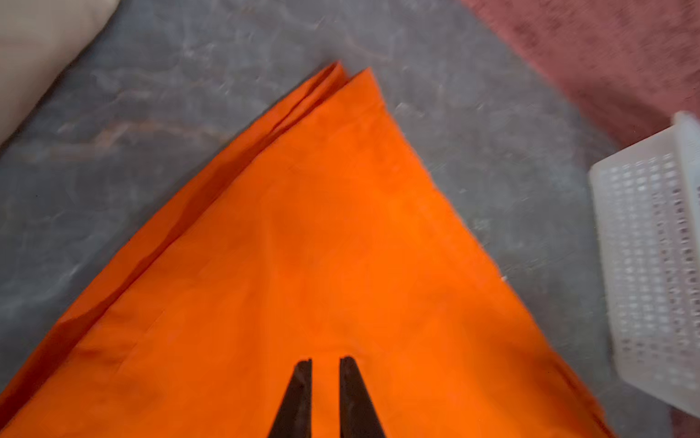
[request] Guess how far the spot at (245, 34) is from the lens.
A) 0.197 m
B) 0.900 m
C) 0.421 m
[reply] A
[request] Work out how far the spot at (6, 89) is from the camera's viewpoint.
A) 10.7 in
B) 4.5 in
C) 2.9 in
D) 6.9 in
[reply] B
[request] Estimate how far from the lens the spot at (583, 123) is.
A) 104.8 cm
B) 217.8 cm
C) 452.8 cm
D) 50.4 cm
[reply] D
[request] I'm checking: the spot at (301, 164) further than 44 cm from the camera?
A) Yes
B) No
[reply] B
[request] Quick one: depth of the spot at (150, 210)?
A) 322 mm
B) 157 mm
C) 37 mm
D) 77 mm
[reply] B
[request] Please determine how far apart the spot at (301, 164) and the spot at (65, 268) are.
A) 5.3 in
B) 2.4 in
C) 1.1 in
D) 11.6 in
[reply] A
